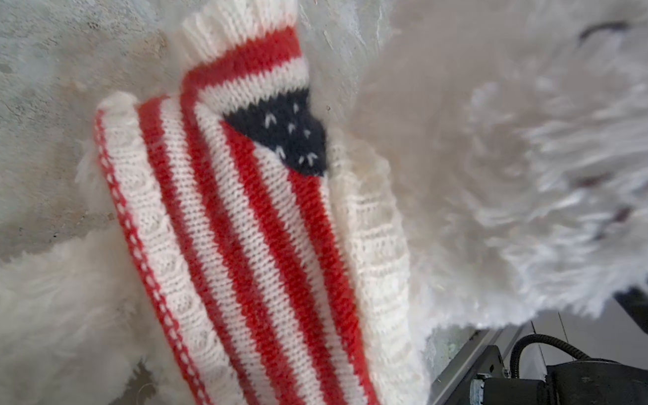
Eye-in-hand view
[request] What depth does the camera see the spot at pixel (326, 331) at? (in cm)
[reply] 11.8 cm
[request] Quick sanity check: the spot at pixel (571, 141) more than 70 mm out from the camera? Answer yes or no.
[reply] yes
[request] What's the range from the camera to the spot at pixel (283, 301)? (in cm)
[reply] 11.4 cm
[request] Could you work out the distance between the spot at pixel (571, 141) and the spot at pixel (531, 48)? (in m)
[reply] 0.026 m
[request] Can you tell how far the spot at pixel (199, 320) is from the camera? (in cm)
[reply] 10.4 cm
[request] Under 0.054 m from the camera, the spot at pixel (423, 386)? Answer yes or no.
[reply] no
